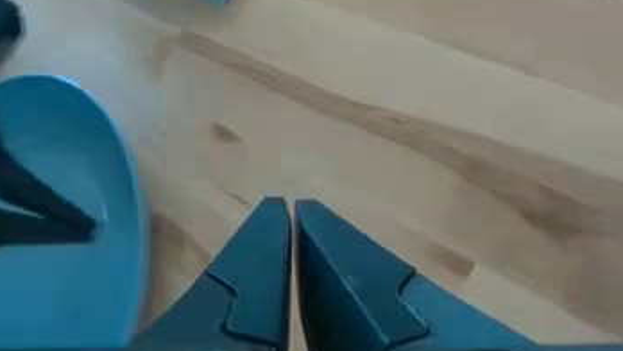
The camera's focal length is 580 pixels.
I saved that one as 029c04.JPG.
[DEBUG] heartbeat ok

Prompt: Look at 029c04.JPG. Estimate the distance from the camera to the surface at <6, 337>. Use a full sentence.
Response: The range from the camera to the surface at <6, 337> is 37.1cm.

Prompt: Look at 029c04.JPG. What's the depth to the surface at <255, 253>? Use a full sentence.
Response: The surface at <255, 253> appears at a camera distance of 8.2cm.

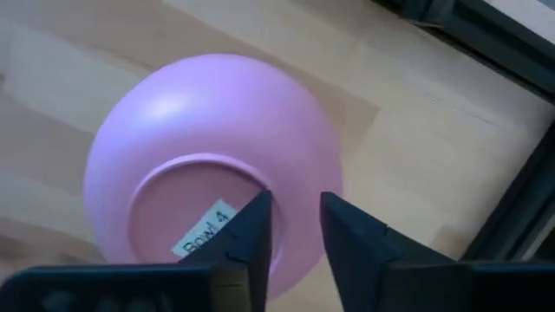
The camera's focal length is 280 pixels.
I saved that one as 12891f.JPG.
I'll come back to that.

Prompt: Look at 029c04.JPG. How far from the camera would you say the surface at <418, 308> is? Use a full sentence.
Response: The estimated depth of the surface at <418, 308> from the camera is 6.9cm.

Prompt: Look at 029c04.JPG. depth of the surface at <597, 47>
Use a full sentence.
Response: Relative to the camera, the surface at <597, 47> sits at a depth of 26.5cm.

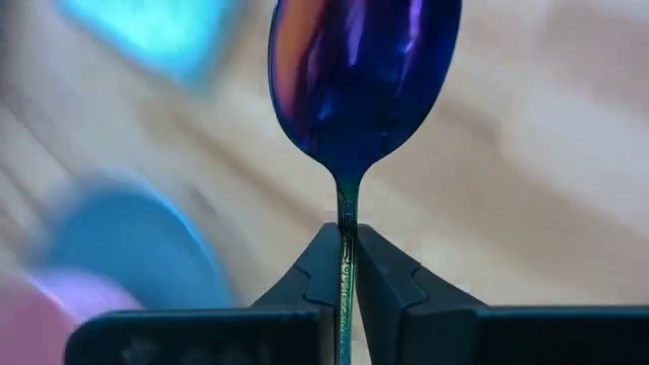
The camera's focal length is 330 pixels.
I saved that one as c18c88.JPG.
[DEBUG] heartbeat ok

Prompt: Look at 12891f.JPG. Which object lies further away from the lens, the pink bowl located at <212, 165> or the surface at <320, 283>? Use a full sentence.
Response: In terms of distance to the camera, between the pink bowl located at <212, 165> and the surface at <320, 283> the larger belongs to the surface at <320, 283>.

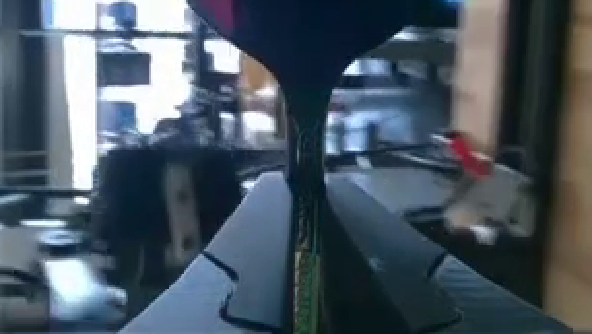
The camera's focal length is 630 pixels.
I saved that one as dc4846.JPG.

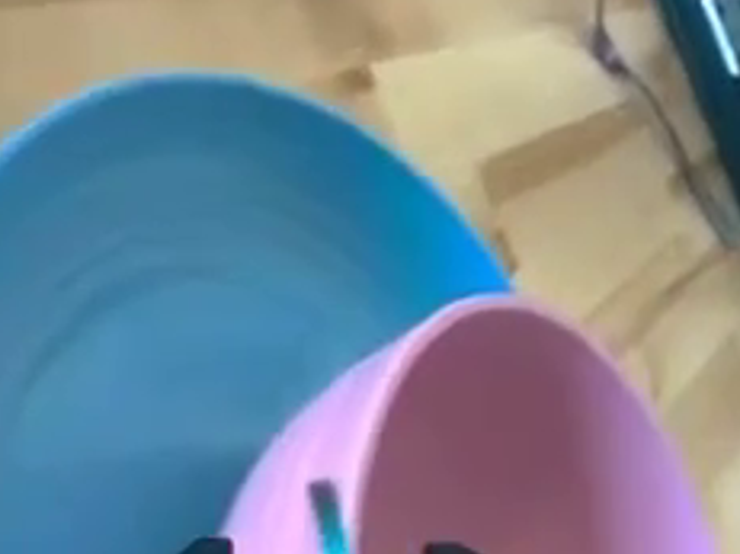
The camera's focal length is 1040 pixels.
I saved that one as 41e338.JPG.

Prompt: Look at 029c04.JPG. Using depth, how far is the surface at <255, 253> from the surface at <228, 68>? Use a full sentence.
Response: The surface at <228, 68> lies at a distance from the surface at <255, 253> of about 27.3cm.

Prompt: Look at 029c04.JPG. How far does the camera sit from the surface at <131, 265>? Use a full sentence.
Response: Seen from the camera, the surface at <131, 265> lies at a depth of 33.9cm.

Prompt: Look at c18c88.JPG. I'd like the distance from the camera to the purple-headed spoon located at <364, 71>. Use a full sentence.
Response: The purple-headed spoon located at <364, 71> is at a depth of 8.8cm.

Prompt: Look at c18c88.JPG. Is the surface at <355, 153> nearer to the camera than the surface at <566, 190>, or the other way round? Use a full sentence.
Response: For the surface at <566, 190> versus the surface at <355, 153>, closer to the camera is the surface at <355, 153>.

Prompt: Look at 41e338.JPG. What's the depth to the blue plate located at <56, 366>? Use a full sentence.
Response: The blue plate located at <56, 366> is at a depth of 24.3cm.

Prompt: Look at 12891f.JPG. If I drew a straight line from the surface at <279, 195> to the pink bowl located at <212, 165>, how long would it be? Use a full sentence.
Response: The surface at <279, 195> and the pink bowl located at <212, 165> are 2.8cm apart.

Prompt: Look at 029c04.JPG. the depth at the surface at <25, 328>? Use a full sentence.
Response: The camera sees the surface at <25, 328> at a depth of 36.7cm.

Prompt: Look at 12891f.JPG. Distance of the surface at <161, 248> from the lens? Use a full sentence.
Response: The surface at <161, 248> is at a depth of 11.6cm.

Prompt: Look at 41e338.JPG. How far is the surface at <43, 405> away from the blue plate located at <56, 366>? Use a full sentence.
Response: The straight-line distance between the surface at <43, 405> and the blue plate located at <56, 366> is 1.1cm.

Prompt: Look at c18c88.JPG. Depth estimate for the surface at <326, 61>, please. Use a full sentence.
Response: The camera sees the surface at <326, 61> at a depth of 8.8cm.

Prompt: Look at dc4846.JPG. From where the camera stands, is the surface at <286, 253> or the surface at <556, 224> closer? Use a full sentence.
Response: The surface at <286, 253> and the surface at <556, 224> differ in depth, and the closer of them is the surface at <286, 253>.

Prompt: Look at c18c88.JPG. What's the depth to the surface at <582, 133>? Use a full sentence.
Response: The surface at <582, 133> is at a depth of 15.9cm.

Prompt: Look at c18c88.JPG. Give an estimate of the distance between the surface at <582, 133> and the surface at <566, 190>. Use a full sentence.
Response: The surface at <582, 133> and the surface at <566, 190> sit about 2.9cm from each other.

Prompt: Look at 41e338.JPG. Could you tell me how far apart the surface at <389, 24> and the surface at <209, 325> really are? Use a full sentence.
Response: The Euclidean distance from the surface at <389, 24> to the surface at <209, 325> measures 23.5cm.

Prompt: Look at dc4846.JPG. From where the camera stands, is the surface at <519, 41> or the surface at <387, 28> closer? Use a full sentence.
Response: Between the surface at <519, 41> and the surface at <387, 28>, the one more in the foreground is the surface at <387, 28>.

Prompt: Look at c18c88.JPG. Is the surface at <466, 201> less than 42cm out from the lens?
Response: Yes

